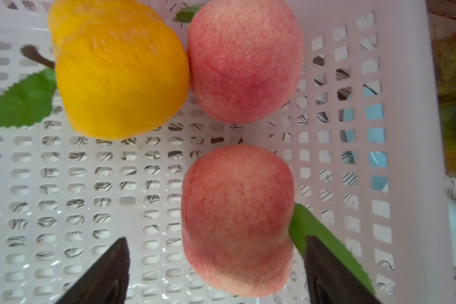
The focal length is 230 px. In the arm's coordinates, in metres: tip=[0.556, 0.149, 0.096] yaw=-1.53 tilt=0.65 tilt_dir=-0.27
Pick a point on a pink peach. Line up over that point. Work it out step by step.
Pink peach: at (236, 221)
Spot straight below the gripper: (213, 243)
Offset right in the image ≈ 0.010 m
Offset up in the image ≈ 0.010 m
Image right, in the arm's axes = (cos(yaw), sin(yaw)) = (cos(-1.53), sin(-1.53)) = (0.041, -0.999)
Image up, in the arm's axes = (-sin(yaw), cos(yaw)) = (0.999, 0.041)
Move = offset right × image right + offset up × image up = 0.010 × (0.041, -0.999) + 0.010 × (0.999, 0.041) = (0.010, -0.010) m
Target = tip + move = (0.556, 0.149) + (0.010, -0.010) = (0.566, 0.139) m
Length of the move = √(0.010² + (-0.010)²) = 0.014 m
Lined up before moving (within 0.02 m)? 0.014 < 0.02, so yes
